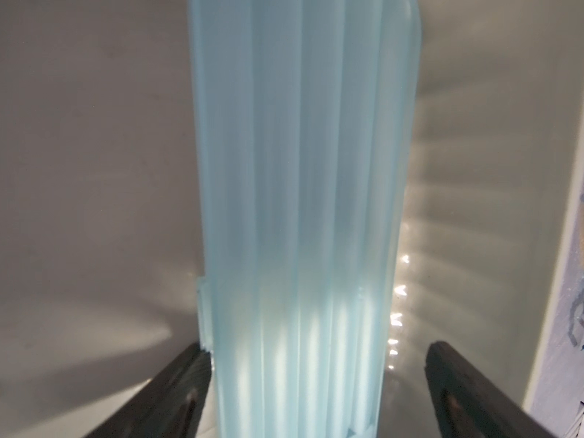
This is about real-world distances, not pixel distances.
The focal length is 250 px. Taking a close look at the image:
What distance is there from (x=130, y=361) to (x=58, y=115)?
7.9 centimetres

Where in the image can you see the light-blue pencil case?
(302, 190)

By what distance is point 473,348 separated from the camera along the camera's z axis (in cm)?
10.3

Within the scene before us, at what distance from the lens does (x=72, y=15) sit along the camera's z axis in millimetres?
70

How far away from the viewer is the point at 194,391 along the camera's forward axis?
9.4 cm

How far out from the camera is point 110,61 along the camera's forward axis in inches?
2.93

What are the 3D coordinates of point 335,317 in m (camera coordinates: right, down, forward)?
(0.022, 0.045, 0.120)

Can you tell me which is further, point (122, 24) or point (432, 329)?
point (432, 329)

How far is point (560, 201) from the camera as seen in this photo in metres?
0.07

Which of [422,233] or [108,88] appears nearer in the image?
[108,88]

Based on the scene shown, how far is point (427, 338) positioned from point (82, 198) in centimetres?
15.5

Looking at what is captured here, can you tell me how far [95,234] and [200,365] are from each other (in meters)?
0.06

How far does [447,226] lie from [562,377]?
17.48 inches

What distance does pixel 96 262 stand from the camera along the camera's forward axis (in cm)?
8.5

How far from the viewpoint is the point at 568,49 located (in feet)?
0.20

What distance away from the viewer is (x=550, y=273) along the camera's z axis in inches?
2.96

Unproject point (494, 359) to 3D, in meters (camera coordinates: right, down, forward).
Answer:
(0.085, 0.055, 0.096)
